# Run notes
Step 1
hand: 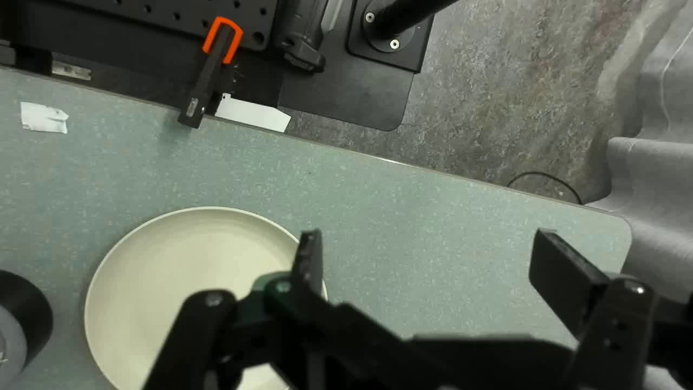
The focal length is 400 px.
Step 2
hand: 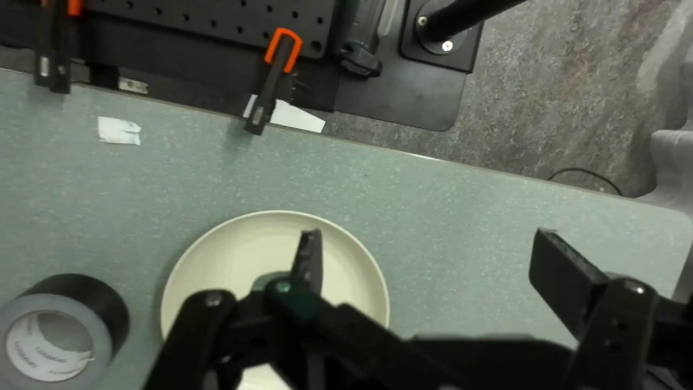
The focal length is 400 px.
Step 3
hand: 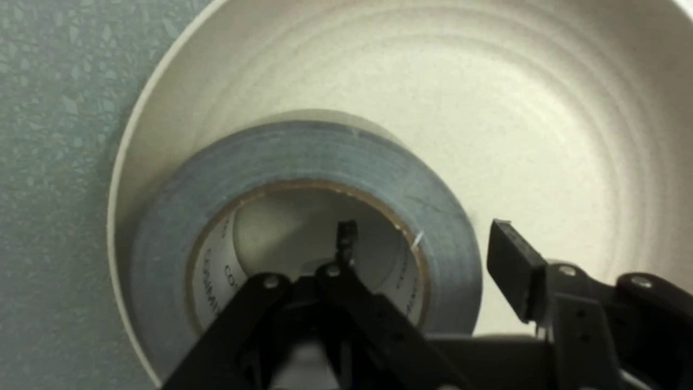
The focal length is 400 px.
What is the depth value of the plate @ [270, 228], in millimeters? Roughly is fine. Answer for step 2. 448
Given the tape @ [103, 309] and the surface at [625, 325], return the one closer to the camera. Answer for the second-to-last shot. surface at [625, 325]
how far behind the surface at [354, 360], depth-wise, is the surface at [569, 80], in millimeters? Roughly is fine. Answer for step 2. 1065
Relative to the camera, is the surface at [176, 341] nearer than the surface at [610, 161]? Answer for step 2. yes
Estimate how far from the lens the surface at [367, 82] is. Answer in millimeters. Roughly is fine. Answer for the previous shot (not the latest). 401
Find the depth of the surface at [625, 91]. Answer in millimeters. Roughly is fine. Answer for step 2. 1172
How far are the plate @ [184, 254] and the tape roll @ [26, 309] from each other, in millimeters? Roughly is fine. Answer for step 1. 153
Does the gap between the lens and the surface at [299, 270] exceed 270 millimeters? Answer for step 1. no
